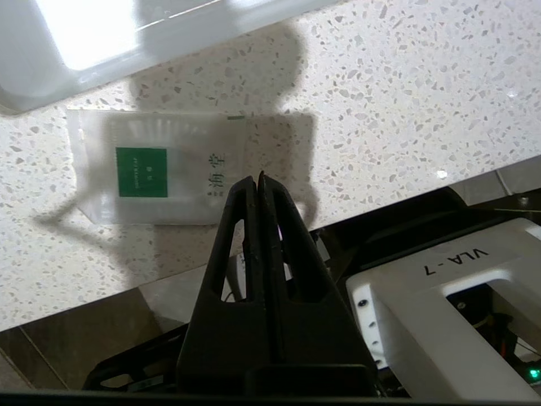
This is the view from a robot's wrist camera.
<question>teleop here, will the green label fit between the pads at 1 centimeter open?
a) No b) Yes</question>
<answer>a)</answer>
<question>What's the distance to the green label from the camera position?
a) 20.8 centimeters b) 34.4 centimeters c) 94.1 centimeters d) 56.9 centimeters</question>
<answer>a)</answer>
